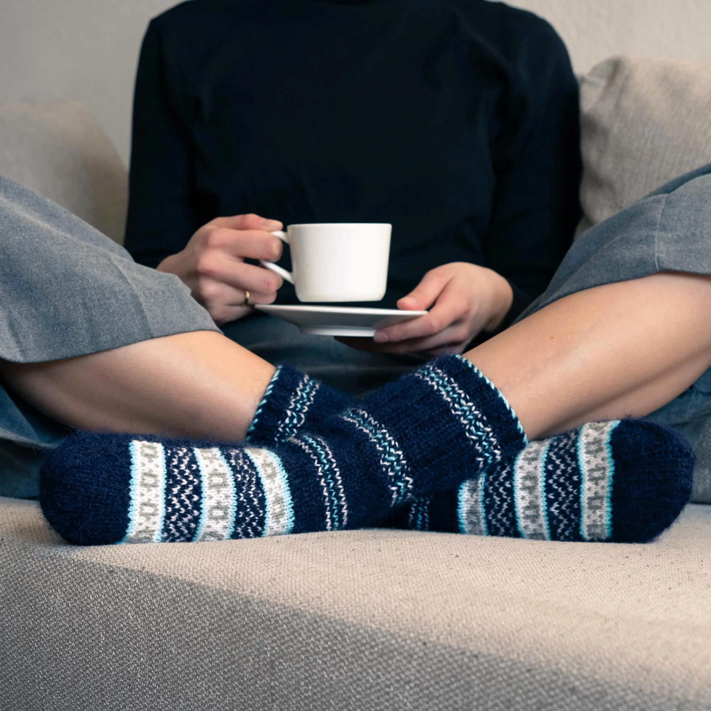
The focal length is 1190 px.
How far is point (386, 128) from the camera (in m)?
1.235
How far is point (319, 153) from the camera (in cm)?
122.7
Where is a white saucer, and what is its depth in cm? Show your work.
Location: (338, 319)
Opposite edges: (254, 306), (423, 315)
Span in pixels = sqrt((423 - 254)^2 + (315 - 306)^2) = 169 px
Real span ≈ 13.2 cm
Distance = focal length * real span / span in pixels = 1190 * 13.2 / 169 = 92.9 cm
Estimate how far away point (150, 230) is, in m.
1.264
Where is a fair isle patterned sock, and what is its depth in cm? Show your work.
Location: (285, 473)
Opposite edges: (47, 512), (516, 423)
Span in pixels = sqrt((516 - 47)^2 + (512 - 423)^2) = 477 px
Real span ≈ 34.2 cm
Distance = focal length * real span / span in pixels = 1190 * 34.2 / 477 = 85.3 cm
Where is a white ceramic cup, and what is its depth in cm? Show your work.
Location: (336, 261)
Opposite edges: (262, 261), (387, 261)
Span in pixels = 387 - 262 = 125 px
Real span ≈ 10.2 cm
Distance = focal length * real span / span in pixels = 1190 * 10.2 / 125 = 97.1 cm
